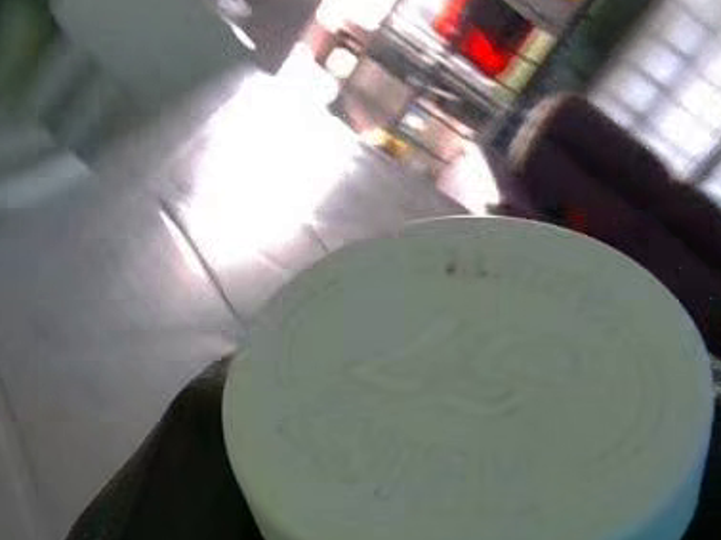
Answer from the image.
<question>Let me know the depth of point (479, 418). Use mm.</question>
<answer>61 mm</answer>
<question>does the white cap at (466, 424) exceed 130 mm in distance from the camera
True or false?</question>
<answer>false</answer>
<question>Estimate the camera's range to point (239, 289). Use mm.</question>
<answer>353 mm</answer>
